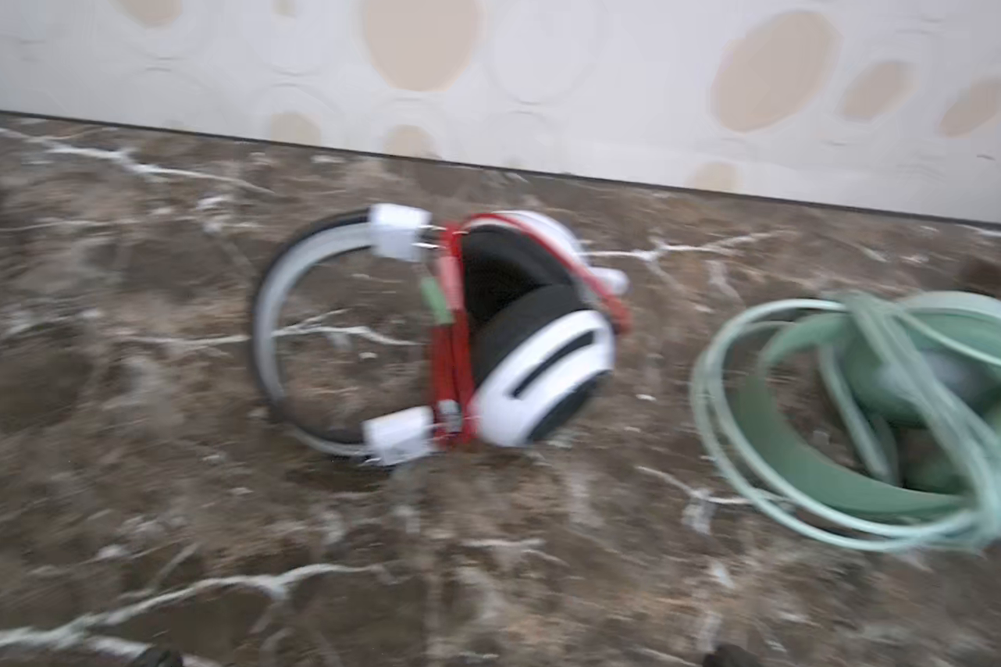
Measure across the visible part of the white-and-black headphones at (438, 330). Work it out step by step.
Real size ≈ 14.1 cm
Opposite edges: (432, 451), (444, 225)
Size in pixels = √((444 - 432)² + (451 - 225)²) = 226 px
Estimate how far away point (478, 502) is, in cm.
32.7
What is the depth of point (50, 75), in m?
0.466
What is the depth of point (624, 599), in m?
0.308
